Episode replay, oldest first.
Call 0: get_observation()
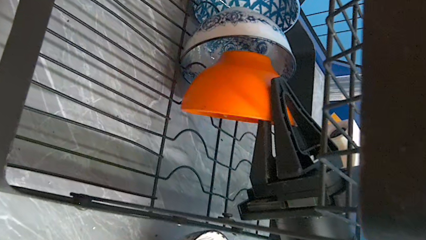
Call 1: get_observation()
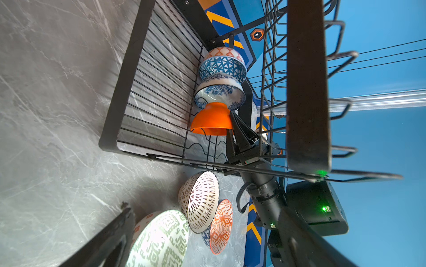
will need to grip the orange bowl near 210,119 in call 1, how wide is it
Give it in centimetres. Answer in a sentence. The true width of the orange bowl near 210,119 in call 1 is 7.2 centimetres.
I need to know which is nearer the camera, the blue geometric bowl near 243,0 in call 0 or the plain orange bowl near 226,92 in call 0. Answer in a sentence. In the depth comparison of the blue geometric bowl near 243,0 in call 0 and the plain orange bowl near 226,92 in call 0, the closer one is the plain orange bowl.
